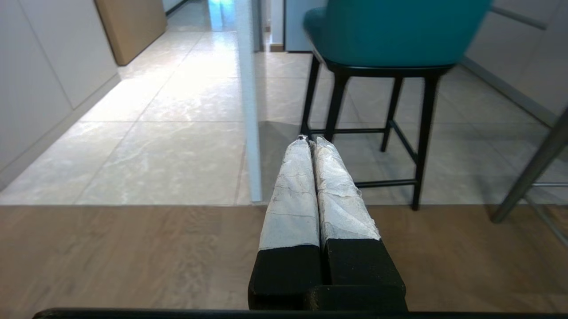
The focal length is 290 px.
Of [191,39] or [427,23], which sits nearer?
[427,23]

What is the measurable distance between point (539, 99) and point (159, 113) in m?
2.05

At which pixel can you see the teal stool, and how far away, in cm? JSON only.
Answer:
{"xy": [391, 35], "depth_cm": 63.7}

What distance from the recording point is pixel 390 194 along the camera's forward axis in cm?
112.2

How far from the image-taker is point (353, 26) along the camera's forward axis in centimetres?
62.7

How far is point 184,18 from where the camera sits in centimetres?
327.6

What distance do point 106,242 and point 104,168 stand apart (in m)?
0.41

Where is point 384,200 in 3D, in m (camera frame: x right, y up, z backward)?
(0.377, -0.142, -1.092)

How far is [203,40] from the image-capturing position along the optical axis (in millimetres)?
2630

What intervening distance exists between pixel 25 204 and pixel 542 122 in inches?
96.16

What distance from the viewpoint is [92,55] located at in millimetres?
1616

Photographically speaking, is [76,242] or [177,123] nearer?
[76,242]

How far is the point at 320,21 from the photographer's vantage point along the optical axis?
805mm

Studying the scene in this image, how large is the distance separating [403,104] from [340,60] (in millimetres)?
1167

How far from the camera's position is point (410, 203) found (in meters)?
1.08

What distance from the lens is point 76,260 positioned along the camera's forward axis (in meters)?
0.88

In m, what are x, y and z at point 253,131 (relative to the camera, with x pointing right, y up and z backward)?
(-0.095, 0.098, -0.870)

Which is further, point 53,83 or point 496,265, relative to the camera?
point 53,83
